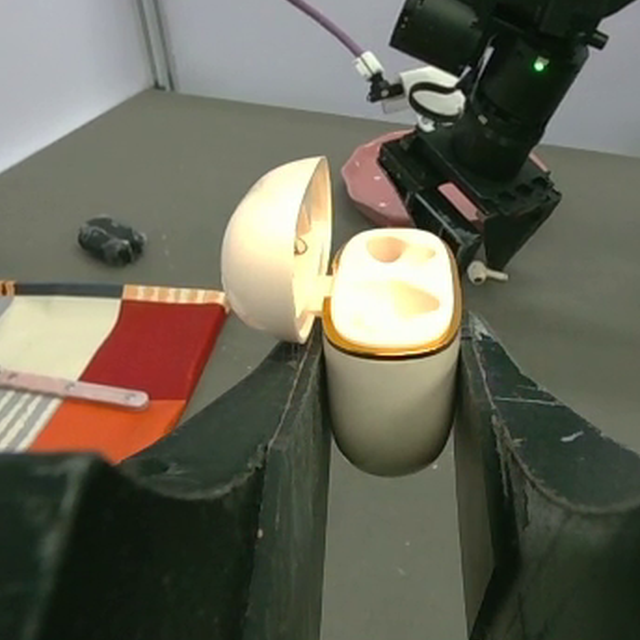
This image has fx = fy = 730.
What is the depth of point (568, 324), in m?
0.549
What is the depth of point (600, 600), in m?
0.048
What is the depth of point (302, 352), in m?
0.119
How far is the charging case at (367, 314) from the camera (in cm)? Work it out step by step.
Real size ≈ 5.1 cm
Edge pixels: (262, 179), (451, 423)
Size in pixels = √((451 − 262)² + (423 − 179)²) = 309 px
Distance from the camera = focal length × real size ÷ size in pixels = 730 × 5.1 ÷ 309 = 12.0 cm
